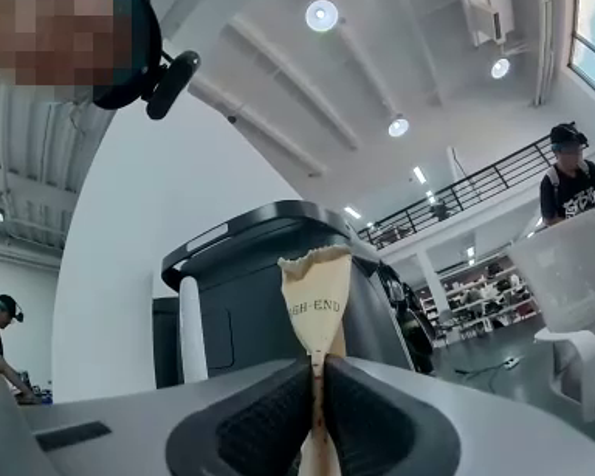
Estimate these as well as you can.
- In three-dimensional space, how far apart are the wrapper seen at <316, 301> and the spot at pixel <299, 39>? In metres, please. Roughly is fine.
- 5.0 m
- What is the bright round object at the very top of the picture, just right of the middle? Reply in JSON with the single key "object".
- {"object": "ceiling light"}
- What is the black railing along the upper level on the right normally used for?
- Keeping people from falling off.
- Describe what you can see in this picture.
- A dark gripper pinches a crumpled cream-coloured piece of printed material in front of a large dark grey container, in a bright white hall with an upper level and people wearing black headgear.
